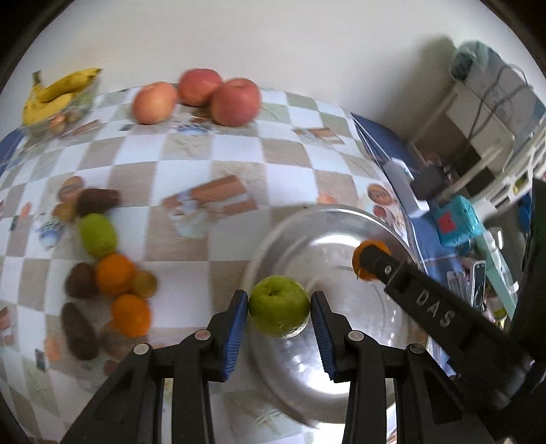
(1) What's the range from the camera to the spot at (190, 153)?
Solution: The depth of the spot at (190, 153) is 9.0 inches.
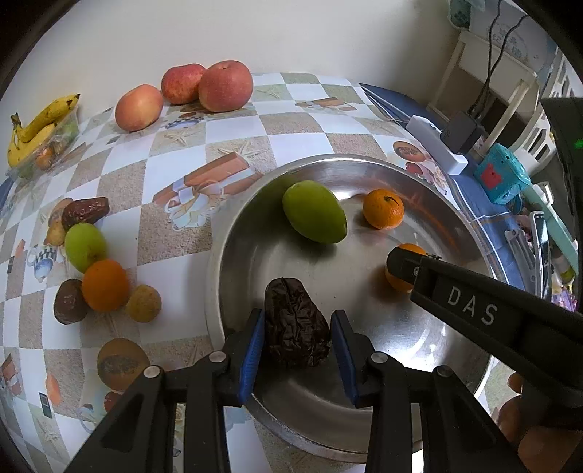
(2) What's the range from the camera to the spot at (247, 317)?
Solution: The depth of the spot at (247, 317) is 5.2 inches.
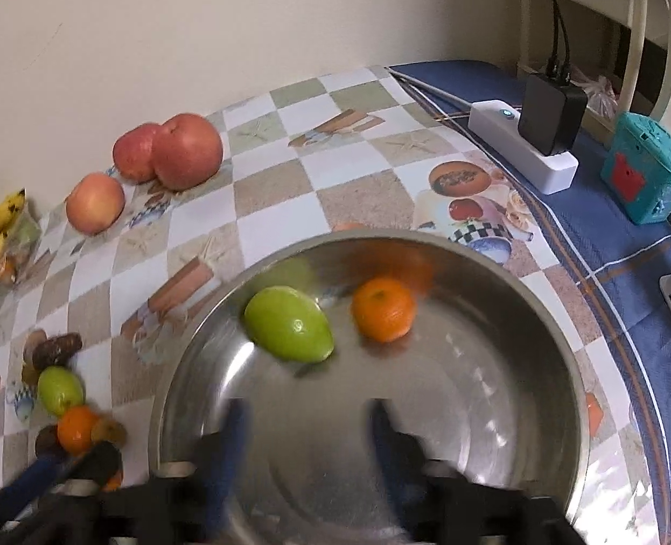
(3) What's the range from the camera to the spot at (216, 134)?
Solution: The depth of the spot at (216, 134) is 11.6 inches.
